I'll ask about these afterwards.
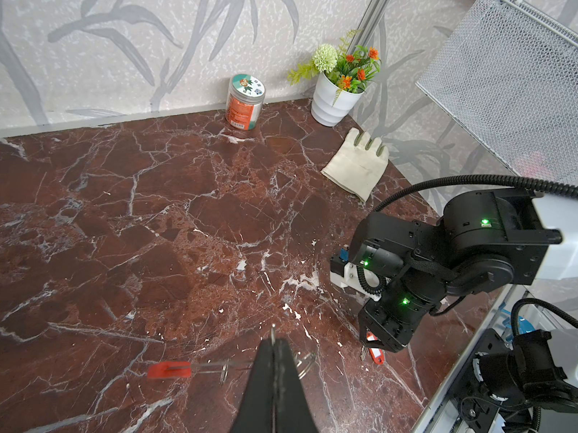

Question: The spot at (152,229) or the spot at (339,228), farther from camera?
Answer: the spot at (339,228)

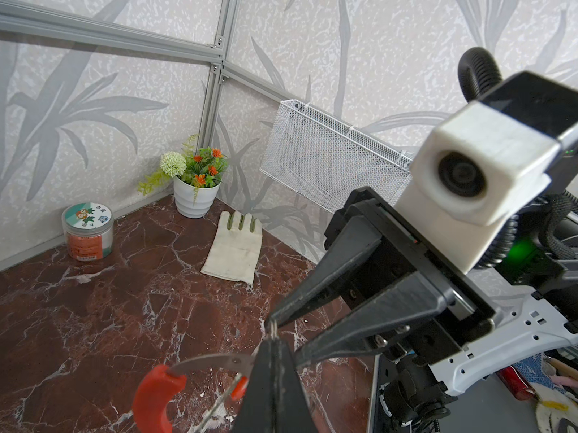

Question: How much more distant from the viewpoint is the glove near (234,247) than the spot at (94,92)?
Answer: 21.4 cm

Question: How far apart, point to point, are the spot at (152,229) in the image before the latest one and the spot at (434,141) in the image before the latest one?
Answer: 74.5 cm

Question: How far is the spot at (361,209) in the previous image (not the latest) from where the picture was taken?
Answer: 60.0 cm

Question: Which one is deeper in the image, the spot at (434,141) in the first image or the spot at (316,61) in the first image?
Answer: the spot at (434,141) in the first image

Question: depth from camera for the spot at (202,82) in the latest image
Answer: 68.7 cm

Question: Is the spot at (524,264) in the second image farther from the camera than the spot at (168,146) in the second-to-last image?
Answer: no

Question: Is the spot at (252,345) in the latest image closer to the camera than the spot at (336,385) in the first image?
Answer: no

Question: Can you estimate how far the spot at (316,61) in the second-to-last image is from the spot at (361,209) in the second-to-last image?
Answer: 36.1 cm

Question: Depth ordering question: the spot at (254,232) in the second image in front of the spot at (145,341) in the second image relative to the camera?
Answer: no

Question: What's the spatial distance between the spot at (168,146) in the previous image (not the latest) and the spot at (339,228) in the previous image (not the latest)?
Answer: 40.1 cm

